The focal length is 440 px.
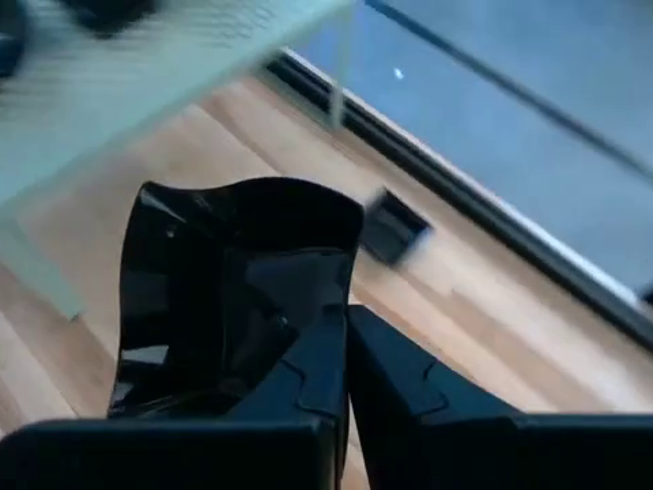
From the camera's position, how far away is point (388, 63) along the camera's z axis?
1833 mm

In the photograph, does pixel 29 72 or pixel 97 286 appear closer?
pixel 29 72

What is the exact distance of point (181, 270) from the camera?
12.5cm

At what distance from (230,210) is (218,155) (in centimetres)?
34.4

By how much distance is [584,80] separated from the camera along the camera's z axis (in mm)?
1879

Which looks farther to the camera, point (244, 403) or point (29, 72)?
point (29, 72)

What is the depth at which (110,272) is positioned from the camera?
376 mm

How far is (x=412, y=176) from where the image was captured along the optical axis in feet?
1.49

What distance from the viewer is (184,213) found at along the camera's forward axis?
0.12 m

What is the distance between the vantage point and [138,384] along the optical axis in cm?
12.3

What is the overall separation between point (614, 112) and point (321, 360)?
215.0cm

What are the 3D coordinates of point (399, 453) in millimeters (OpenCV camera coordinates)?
(11, 30, 64)

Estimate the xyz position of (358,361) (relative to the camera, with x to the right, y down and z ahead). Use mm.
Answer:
(6, 23, 86)

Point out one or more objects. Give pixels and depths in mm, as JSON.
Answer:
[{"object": "glossy black wavy-rimmed plate", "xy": [231, 278], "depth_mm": 127}]

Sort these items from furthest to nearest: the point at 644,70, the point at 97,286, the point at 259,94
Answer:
the point at 644,70, the point at 259,94, the point at 97,286

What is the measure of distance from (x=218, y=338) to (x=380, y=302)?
272mm

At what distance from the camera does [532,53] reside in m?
1.94

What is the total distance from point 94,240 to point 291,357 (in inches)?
14.79
